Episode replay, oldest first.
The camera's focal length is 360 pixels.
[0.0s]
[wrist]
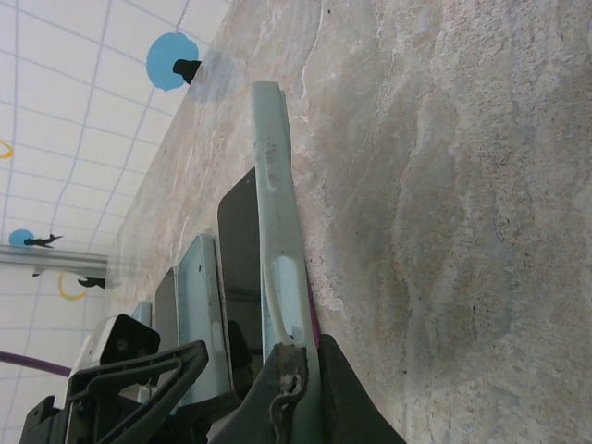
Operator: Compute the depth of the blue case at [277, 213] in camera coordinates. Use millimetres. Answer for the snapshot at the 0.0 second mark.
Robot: 101
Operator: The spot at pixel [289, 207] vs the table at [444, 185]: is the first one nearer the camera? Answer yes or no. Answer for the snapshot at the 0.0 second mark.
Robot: yes
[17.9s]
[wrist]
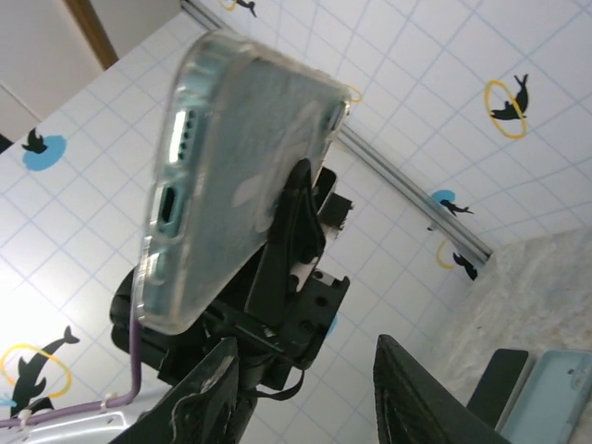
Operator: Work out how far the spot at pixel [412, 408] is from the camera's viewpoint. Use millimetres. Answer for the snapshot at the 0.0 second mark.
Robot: 140
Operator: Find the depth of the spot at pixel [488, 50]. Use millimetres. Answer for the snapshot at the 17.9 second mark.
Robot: 500
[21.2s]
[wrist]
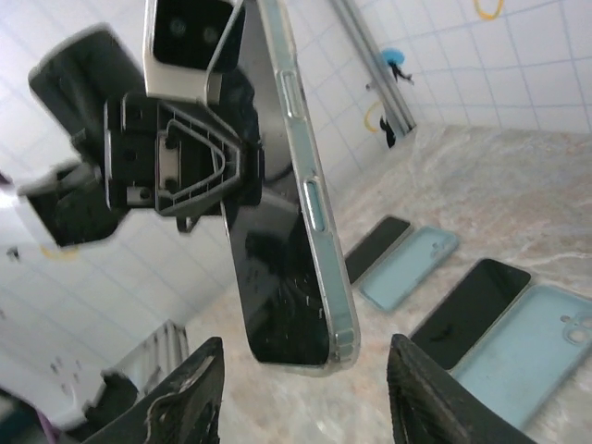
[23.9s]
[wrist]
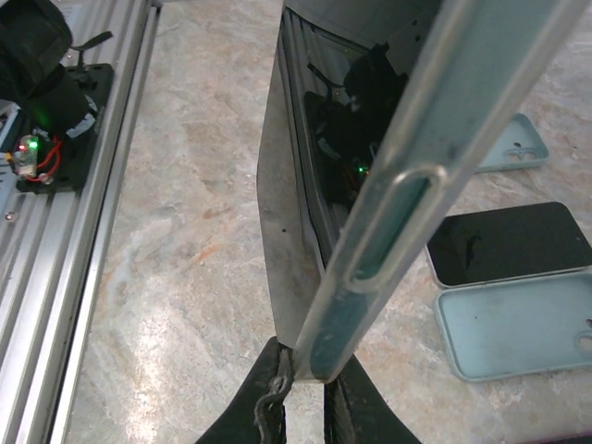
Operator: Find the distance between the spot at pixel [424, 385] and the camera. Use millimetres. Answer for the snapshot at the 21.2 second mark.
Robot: 67
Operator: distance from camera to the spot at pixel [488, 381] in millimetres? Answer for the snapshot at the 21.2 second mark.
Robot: 348
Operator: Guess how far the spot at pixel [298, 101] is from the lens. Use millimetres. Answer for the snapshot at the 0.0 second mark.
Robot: 247
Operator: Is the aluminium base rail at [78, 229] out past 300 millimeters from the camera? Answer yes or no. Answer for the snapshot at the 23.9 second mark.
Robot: yes
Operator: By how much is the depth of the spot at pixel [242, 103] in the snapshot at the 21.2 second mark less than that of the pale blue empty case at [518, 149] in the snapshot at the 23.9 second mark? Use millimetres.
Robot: 234
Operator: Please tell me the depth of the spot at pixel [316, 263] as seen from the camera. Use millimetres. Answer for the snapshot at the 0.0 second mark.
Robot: 202
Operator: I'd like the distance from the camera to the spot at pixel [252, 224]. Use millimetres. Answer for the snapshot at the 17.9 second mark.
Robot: 128
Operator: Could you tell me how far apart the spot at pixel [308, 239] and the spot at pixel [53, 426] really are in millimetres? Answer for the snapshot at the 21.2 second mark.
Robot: 501
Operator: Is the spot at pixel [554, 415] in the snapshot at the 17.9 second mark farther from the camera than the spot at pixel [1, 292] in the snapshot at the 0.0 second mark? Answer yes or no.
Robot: no
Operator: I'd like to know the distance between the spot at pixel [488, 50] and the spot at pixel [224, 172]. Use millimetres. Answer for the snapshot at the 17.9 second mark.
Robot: 551
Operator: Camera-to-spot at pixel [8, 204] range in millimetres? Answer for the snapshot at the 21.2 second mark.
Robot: 284
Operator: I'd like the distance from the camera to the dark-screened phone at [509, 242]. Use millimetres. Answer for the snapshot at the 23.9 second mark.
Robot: 332
